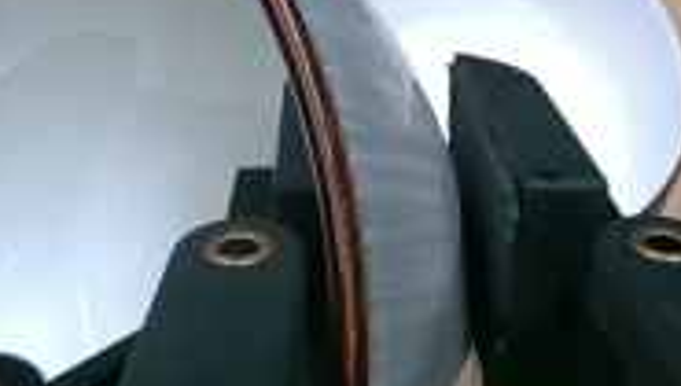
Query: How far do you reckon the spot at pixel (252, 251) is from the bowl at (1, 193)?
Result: 0.120 metres
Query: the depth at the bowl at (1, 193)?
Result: 0.179 metres
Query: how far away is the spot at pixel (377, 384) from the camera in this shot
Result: 0.076 metres
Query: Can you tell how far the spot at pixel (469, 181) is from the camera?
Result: 0.098 metres
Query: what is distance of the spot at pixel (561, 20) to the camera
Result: 0.231 metres
